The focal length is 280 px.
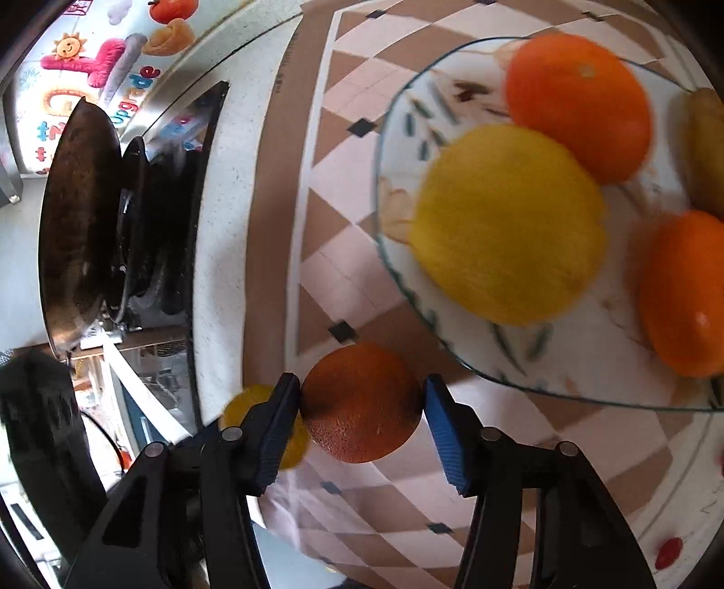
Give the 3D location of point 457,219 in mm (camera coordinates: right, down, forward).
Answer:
(24, -21, 63)

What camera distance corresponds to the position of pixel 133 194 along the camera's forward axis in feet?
0.63

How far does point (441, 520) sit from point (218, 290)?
0.24m

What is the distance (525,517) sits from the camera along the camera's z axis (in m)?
0.11

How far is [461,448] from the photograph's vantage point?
0.07m

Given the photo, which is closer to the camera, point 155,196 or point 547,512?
point 547,512

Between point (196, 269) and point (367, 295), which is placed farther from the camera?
point (196, 269)

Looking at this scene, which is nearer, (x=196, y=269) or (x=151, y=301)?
(x=196, y=269)

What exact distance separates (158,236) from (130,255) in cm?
4.6

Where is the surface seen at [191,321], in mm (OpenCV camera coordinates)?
(-168, 13, 242)

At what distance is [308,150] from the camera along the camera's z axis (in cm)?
15.8

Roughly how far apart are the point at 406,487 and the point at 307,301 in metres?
0.13

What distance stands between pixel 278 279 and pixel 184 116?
298mm

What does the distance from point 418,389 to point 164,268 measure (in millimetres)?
292

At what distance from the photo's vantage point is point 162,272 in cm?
25.7

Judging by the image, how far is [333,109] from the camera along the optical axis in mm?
147

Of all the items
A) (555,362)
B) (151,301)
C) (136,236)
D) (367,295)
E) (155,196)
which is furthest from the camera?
(151,301)

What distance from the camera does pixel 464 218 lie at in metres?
0.06

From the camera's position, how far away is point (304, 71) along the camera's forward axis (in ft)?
0.51

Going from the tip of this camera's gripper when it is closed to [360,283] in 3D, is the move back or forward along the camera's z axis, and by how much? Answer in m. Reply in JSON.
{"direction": "forward", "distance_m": 0.020}

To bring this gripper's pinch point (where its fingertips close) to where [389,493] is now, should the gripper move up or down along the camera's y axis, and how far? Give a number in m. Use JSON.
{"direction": "down", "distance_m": 0.084}

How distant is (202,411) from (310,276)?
0.689 ft

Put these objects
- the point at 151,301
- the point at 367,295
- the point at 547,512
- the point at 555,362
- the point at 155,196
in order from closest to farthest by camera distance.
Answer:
the point at 547,512 < the point at 555,362 < the point at 367,295 < the point at 155,196 < the point at 151,301

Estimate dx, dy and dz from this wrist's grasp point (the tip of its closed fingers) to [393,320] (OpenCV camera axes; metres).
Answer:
(0.016, -0.030, 0.013)

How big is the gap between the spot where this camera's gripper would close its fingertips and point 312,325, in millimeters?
54

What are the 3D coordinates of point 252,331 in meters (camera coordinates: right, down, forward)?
(-0.079, 0.017, 0.194)

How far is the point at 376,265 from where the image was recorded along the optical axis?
0.472 ft
